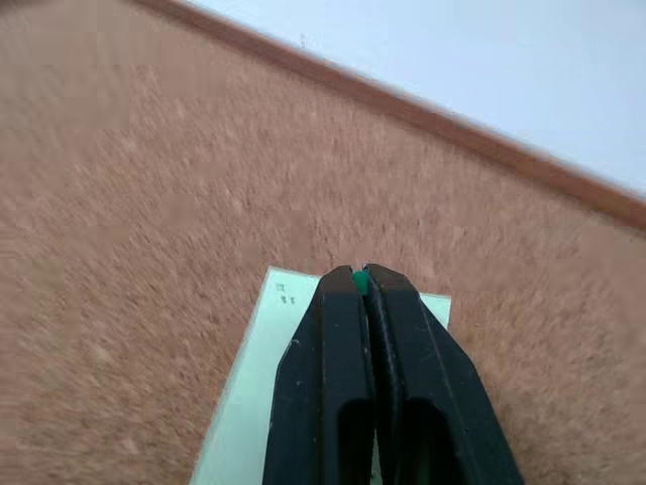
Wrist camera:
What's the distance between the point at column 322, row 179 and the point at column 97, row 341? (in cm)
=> approximately 9.2 centimeters
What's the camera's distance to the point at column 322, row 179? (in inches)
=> approximately 6.0 inches
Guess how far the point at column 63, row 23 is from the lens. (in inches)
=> approximately 8.3 inches
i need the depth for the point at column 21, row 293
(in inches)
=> approximately 4.5 inches
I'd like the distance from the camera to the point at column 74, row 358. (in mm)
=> approximately 104 millimeters
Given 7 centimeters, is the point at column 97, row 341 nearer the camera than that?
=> no
